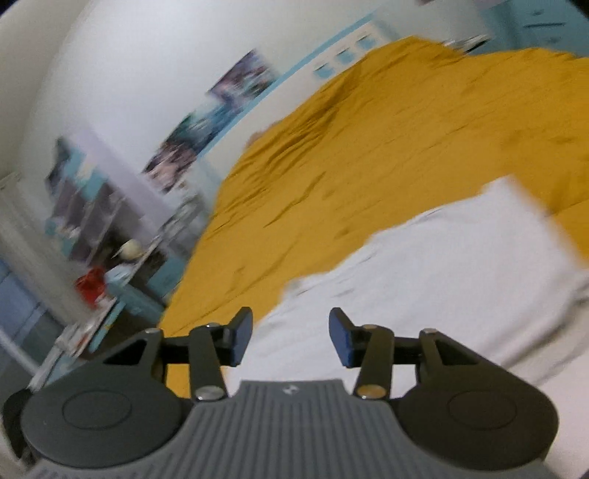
1. What distance separates the surface at column 335, row 102 from the camera? Answer in metres.
Approximately 1.30 m.
2. Estimate how far from the lens the surface at column 477, row 301 is. Answer in metres.
Approximately 0.21 m.
3. Distance of the surface at column 211, row 255 from the lens? Answer in metres.
Approximately 1.13 m.
